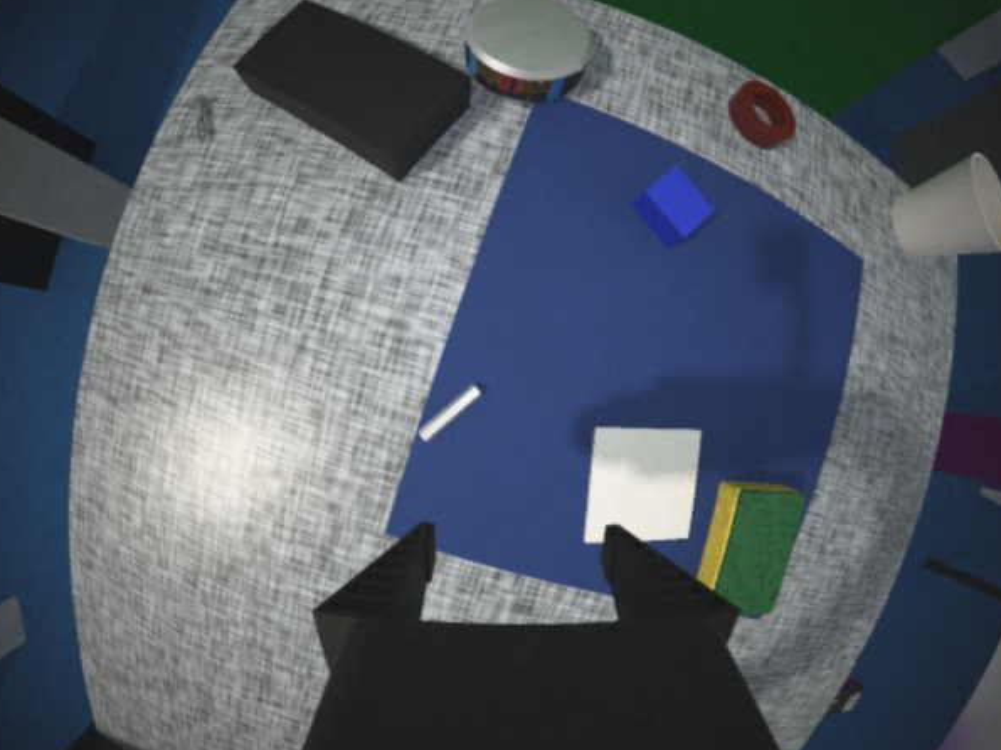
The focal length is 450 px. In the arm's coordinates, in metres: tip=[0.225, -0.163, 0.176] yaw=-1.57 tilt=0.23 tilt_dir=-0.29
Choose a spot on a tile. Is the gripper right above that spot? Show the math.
Tile: at (641, 481)
Where the gripper would land: (497, 474)
Offset right in the image: about 0.092 m
Offset up in the image: about -0.006 m
Image right, in the arm's axes = (cos(yaw), sin(yaw)) = (cos(-1.57), sin(-1.57)) = (0.001, -1.000)
Image up, in the arm's axes = (-sin(yaw), cos(yaw)) = (1.000, 0.001)
Move = offset right * image right + offset up * image up = 0.092 * (0.001, -1.000) + (-0.006) * (1.000, 0.001) = (-0.006, -0.092) m
Goal = tip + move = (0.225, -0.163) + (-0.006, -0.092) = (0.219, -0.255) m
Distance to move = sqrt((-0.006)^2 + (-0.092)^2) = 0.092 m
Lined up (within 0.02 m)? 0.092 >= 0.02, so no
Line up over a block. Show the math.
Block: at (672, 207)
Where the gripper would land: (497, 474)
Offset right in the image: about 0.101 m
Offset up in the image: about 0.165 m
Image right, in the arm's axes = (cos(yaw), sin(yaw)) = (cos(-1.57), sin(-1.57)) = (0.001, -1.000)
Image up, in the arm's axes = (-sin(yaw), cos(yaw)) = (1.000, 0.001)
Move = offset right * image right + offset up * image up = 0.101 * (0.001, -1.000) + 0.165 * (1.000, 0.001) = (0.165, -0.101) m
Goal = tip + move = (0.225, -0.163) + (0.165, -0.101) = (0.390, -0.264) m
Distance to move = sqrt(0.165^2 + (-0.101)^2) = 0.193 m
Lined up already (within 0.02 m)? 0.193 >= 0.02, so no
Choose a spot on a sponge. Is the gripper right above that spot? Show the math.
Sponge: at (751, 544)
Where the gripper would land: (497, 474)
Offset right in the image: about 0.167 m
Offset up in the image: about -0.046 m
Image right, in the arm's axes = (cos(yaw), sin(yaw)) = (cos(-1.57), sin(-1.57)) = (0.001, -1.000)
Image up, in the arm's axes = (-sin(yaw), cos(yaw)) = (1.000, 0.001)
Move = offset right * image right + offset up * image up = 0.167 * (0.001, -1.000) + (-0.046) * (1.000, 0.001) = (-0.046, -0.167) m
Goal = tip + move = (0.225, -0.163) + (-0.046, -0.167) = (0.179, -0.330) m
Distance to move = sqrt((-0.046)^2 + (-0.167)^2) = 0.173 m
Lined up (within 0.02 m)? 0.173 >= 0.02, so no
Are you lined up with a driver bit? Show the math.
Driver bit: at (450, 412)
Where the gripper would land: (497, 474)
Offset right in the image: about -0.029 m
Offset up in the image: about 0.037 m
Image right, in the arm's axes = (cos(yaw), sin(yaw)) = (cos(-1.57), sin(-1.57)) = (0.001, -1.000)
Image up, in the arm's axes = (-sin(yaw), cos(yaw)) = (1.000, 0.001)
Move = offset right * image right + offset up * image up = -0.029 * (0.001, -1.000) + 0.037 * (1.000, 0.001) = (0.037, 0.029) m
Goal = tip + move = (0.225, -0.163) + (0.037, 0.029) = (0.262, -0.134) m
Distance to move = sqrt(0.037^2 + 0.029^2) = 0.047 m
Lined up (within 0.02 m)? 0.047 >= 0.02, so no
